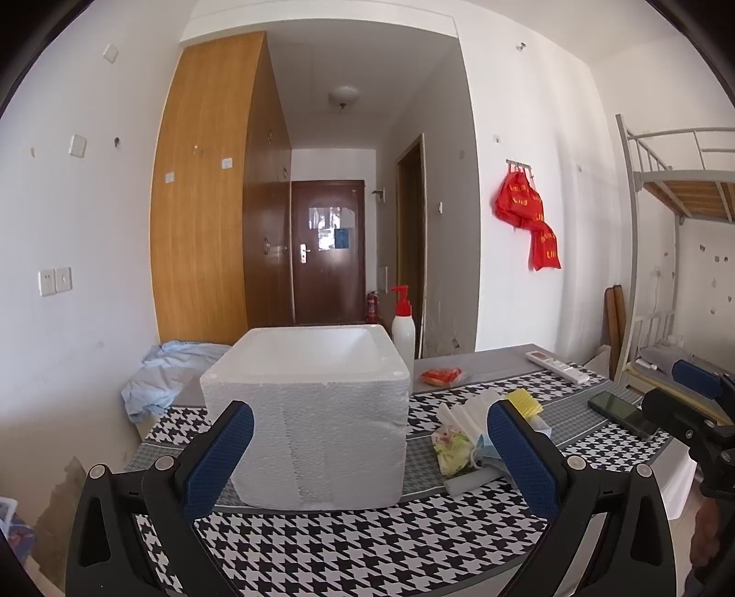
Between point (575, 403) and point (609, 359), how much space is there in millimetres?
2053

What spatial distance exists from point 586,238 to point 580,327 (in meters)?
0.682

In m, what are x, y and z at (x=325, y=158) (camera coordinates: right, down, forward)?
(-0.635, -2.298, 3.525)

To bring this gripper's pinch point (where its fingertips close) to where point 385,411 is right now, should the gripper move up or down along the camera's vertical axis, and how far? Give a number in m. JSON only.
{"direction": "down", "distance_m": 0.041}

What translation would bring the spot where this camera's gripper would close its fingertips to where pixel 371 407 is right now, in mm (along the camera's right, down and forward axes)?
(2, 36, 92)

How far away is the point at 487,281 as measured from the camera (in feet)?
4.893

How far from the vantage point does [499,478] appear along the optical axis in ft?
0.919

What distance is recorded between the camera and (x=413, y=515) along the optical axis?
0.244 metres

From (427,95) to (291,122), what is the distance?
161.9cm

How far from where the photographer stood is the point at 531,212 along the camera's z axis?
4.287 ft

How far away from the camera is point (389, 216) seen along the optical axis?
10.436 feet

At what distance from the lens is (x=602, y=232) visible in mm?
1603

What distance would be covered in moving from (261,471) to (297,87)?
9.142ft

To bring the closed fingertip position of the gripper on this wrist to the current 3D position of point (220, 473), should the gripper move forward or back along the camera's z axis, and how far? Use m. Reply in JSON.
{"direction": "back", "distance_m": 0.056}

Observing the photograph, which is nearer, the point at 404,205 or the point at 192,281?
the point at 192,281

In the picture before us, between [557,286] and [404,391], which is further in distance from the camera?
[557,286]

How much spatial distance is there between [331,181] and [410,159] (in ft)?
5.134

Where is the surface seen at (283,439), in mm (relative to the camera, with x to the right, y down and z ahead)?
(-74, 102, 219)

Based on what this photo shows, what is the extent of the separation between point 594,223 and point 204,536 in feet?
8.305

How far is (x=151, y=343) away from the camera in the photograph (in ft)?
4.027

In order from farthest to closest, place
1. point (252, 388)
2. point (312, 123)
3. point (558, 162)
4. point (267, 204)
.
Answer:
1. point (312, 123)
2. point (267, 204)
3. point (558, 162)
4. point (252, 388)

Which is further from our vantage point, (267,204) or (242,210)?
(267,204)

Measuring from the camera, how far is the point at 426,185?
2064 millimetres

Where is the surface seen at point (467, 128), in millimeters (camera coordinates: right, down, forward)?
(590, -1151, 1342)

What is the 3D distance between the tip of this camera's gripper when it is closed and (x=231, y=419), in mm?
65

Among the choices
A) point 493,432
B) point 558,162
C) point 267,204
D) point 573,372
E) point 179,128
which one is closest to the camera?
point 493,432

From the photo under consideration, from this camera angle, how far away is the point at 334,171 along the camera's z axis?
3.595 metres
